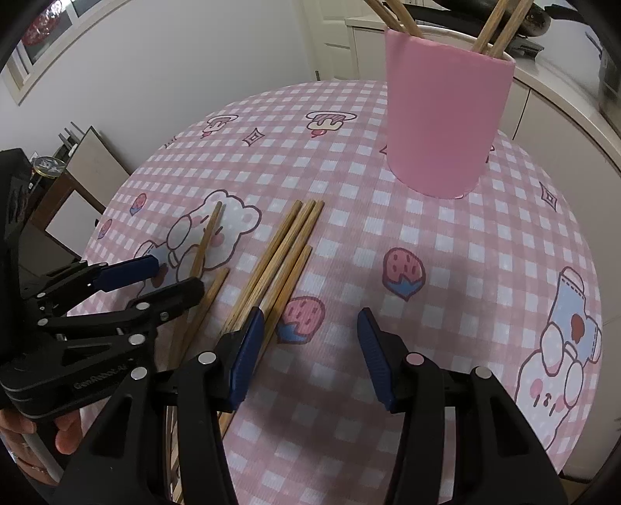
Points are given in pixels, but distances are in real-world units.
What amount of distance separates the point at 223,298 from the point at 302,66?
1708mm

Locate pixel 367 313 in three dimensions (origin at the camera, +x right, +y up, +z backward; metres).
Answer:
(0.028, -0.029, -0.112)

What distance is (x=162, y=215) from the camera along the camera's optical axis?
0.20 m

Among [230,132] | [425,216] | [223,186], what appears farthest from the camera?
[230,132]

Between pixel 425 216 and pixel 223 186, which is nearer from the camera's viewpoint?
pixel 425 216

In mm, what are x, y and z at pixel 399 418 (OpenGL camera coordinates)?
(46, -84, -95)

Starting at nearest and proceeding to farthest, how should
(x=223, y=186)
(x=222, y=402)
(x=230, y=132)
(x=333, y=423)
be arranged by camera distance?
(x=222, y=402), (x=333, y=423), (x=223, y=186), (x=230, y=132)

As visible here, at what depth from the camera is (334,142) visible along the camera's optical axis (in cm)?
19.8

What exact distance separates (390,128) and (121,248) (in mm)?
269

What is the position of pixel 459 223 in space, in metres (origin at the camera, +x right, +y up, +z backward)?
(0.101, 0.019, -0.140)

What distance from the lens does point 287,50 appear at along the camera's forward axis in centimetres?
113.0

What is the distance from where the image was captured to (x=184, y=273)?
16.2 cm

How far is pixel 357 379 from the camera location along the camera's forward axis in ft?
0.36

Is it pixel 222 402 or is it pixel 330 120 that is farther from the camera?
pixel 330 120

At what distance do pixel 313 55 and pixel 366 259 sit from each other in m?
1.62

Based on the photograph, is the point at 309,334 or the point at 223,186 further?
the point at 223,186

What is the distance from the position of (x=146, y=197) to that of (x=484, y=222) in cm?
32.2

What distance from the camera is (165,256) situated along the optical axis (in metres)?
0.17

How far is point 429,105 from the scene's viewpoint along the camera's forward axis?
0.324 ft

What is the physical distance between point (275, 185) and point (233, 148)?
3.36 inches

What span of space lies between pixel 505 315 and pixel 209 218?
0.734ft

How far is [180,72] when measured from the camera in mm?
920

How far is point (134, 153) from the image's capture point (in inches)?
43.38
